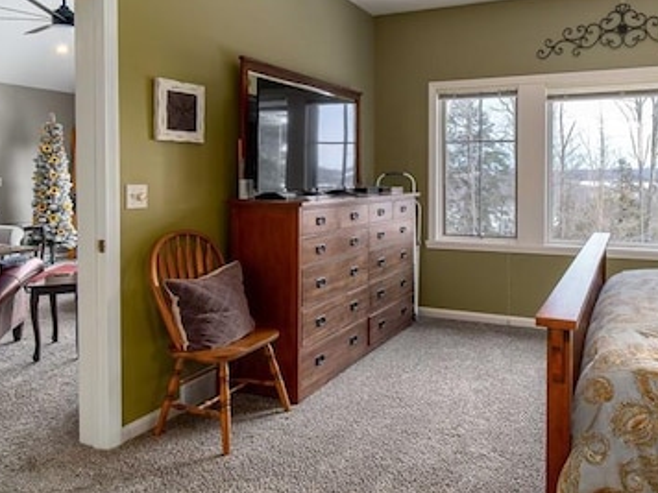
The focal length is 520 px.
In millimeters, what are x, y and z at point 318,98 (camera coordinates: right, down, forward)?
(-52, -1054, 3639)

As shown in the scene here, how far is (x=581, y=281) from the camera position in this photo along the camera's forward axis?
73.5 inches

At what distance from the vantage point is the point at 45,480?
2.50 metres

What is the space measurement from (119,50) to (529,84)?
3.00 m

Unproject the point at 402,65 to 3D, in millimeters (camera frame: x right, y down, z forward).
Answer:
(677, -1654, 4535)

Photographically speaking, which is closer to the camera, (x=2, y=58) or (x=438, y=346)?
(x=438, y=346)

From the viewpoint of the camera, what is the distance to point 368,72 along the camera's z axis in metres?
4.57

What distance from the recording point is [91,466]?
2584 mm

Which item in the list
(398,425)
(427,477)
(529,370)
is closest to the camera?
(427,477)

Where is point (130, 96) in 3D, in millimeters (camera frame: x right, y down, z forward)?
(-923, -732, 2619)

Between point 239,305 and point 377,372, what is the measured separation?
111 centimetres

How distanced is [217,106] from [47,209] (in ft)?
17.5

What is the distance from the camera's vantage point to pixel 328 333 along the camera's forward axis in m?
3.32

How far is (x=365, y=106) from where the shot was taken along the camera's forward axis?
4.57 meters

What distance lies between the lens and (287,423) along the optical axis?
9.41 feet

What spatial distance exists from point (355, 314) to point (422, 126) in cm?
187

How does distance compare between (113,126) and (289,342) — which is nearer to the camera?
(113,126)

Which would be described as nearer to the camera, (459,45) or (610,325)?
(610,325)

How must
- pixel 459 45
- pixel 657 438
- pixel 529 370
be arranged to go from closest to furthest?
pixel 657 438
pixel 529 370
pixel 459 45

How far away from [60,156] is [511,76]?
6073 mm

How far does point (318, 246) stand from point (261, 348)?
64 cm

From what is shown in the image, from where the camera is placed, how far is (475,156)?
4.38 meters

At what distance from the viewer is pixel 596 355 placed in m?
1.48
